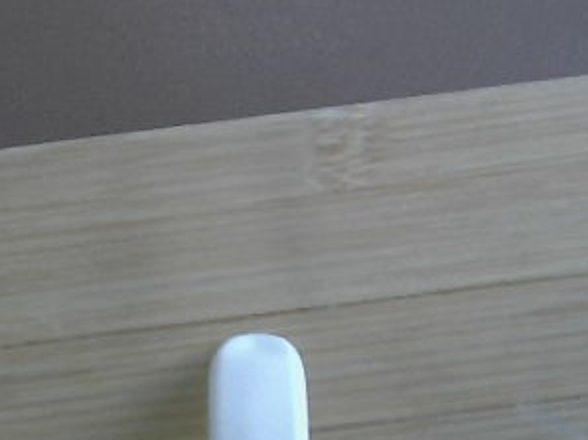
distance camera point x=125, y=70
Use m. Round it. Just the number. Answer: 0.21
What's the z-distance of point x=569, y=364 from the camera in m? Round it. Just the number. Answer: 0.17
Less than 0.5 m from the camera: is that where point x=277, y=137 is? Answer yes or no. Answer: Yes
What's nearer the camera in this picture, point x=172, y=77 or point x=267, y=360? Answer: point x=267, y=360
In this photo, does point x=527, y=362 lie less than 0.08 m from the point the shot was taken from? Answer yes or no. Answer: No
